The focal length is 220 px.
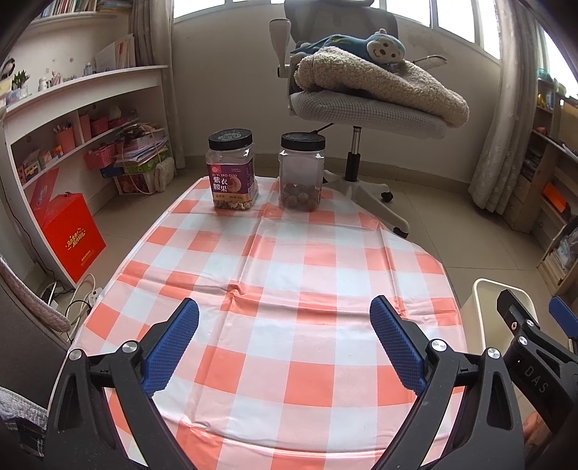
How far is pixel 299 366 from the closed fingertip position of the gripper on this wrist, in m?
0.162

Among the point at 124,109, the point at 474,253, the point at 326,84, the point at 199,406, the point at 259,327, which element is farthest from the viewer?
the point at 124,109

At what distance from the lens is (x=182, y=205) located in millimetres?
520

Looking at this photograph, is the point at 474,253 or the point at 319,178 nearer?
the point at 319,178

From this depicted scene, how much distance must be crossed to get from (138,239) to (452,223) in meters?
1.537

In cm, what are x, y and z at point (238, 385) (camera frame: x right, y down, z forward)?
(-5.4, 17.1, 21.7)

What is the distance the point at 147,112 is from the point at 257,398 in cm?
152.5

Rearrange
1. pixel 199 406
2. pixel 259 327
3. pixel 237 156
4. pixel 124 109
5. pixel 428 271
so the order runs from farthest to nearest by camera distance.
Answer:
pixel 124 109 → pixel 237 156 → pixel 428 271 → pixel 259 327 → pixel 199 406

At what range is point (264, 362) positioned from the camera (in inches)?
9.57

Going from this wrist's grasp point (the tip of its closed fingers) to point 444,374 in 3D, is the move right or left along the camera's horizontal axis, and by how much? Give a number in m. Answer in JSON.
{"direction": "right", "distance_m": 0.051}

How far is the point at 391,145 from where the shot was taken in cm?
115.9

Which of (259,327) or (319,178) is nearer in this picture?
(259,327)

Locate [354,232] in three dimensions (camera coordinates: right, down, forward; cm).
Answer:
(14.0, -1.4, 43.1)

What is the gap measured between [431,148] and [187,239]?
4.714ft

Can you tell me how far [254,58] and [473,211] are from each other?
5.235 feet

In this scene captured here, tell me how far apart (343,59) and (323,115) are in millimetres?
170

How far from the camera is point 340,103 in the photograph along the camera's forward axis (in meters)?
0.433

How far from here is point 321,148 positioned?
0.418m

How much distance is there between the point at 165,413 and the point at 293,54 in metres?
0.972

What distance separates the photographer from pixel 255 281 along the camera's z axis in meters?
0.341

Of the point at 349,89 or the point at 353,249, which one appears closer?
the point at 353,249

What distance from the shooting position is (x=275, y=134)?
121.4 centimetres

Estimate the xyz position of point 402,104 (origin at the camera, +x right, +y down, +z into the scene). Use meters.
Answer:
(0.313, -0.356, 0.447)

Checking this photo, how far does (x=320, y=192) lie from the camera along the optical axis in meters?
0.482

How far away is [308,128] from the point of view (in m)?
1.169

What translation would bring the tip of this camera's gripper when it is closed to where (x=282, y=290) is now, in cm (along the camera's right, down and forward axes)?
(-0.3, 4.2, 19.9)

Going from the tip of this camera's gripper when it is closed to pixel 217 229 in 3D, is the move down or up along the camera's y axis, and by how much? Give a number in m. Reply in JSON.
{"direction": "up", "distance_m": 0.056}
